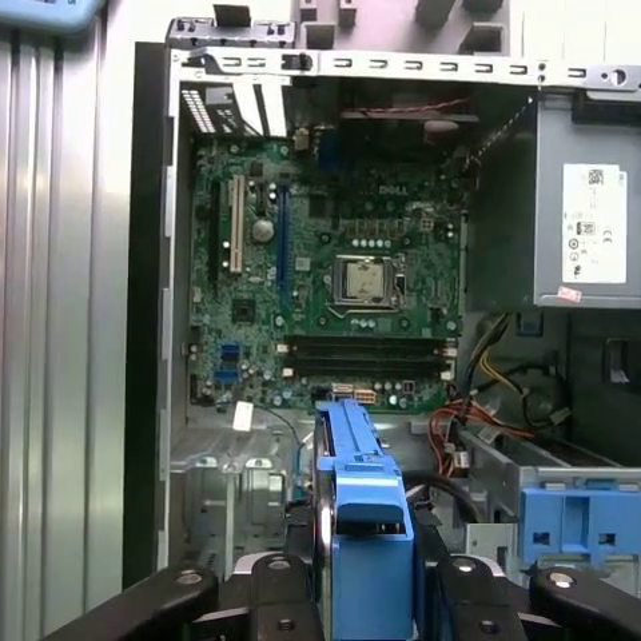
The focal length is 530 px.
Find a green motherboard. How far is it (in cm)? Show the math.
Position in the image: (325, 287)
Edges: (192, 272), (458, 280)
Apparent size = √((458 - 192)² + (280 - 272)²) = 266 px
True size ≈ 24.3 cm
Depth = focal length · true size / apparent size = 530 · 24.3 / 266 = 48.4 cm
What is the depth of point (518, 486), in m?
0.342
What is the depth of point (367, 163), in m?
0.484
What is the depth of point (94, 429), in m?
0.496
